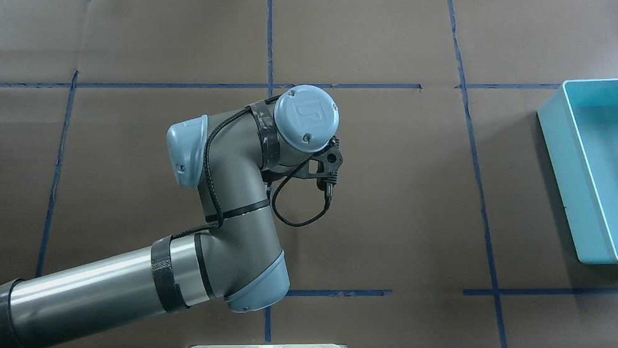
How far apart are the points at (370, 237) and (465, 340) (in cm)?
22.3
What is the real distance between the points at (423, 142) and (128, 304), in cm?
61.7
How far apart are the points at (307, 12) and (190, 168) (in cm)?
60.7
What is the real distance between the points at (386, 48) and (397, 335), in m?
0.558
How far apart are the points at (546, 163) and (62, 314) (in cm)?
84.9
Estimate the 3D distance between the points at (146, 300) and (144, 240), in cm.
34.7
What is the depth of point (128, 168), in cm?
83.1
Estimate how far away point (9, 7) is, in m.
0.962
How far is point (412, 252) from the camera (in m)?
0.787
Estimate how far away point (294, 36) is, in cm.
94.0
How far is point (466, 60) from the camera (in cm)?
92.8
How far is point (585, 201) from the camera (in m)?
0.750
